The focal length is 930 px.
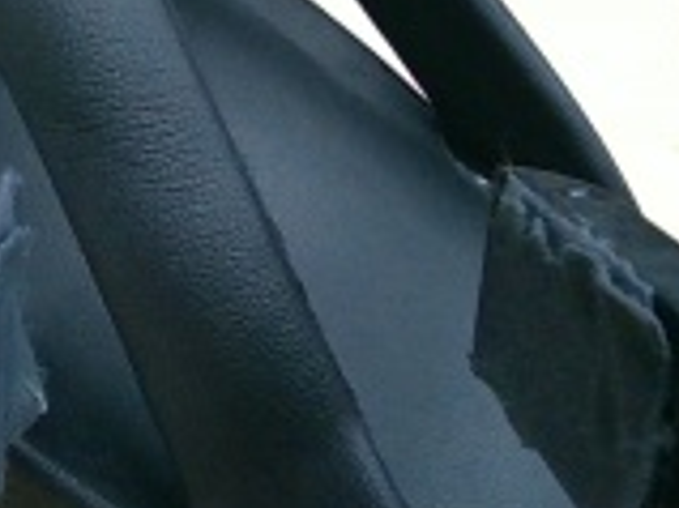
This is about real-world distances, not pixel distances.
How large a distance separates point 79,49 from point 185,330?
1.50 inches

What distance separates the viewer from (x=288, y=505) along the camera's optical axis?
11.8 centimetres

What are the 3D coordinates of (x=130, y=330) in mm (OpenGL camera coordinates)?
(-27, -10, -117)

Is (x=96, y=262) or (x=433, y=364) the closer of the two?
(x=96, y=262)

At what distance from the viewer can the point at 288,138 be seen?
167mm

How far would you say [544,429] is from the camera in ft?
0.327

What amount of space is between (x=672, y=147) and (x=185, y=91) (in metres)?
0.163

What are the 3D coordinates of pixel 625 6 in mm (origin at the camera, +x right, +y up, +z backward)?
(74, 66, -261)

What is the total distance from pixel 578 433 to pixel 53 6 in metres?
0.078

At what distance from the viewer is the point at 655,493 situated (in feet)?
0.274

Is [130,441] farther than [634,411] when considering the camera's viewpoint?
Yes

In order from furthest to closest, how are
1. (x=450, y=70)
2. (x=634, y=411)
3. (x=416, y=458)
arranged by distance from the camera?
1. (x=450, y=70)
2. (x=416, y=458)
3. (x=634, y=411)

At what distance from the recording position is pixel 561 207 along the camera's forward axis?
0.324 ft

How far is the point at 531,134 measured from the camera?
0.173 metres

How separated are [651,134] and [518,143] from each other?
8.2 cm

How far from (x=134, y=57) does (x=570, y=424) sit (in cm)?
6.6

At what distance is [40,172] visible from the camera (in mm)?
141

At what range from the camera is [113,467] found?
0.124 metres

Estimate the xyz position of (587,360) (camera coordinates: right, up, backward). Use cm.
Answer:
(2.2, -1.0, -9.2)

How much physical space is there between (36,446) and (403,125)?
9.1 cm

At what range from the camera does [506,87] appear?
16.9 cm

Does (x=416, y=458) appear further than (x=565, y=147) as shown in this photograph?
No

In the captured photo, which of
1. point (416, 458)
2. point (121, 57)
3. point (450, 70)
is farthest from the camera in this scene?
point (450, 70)
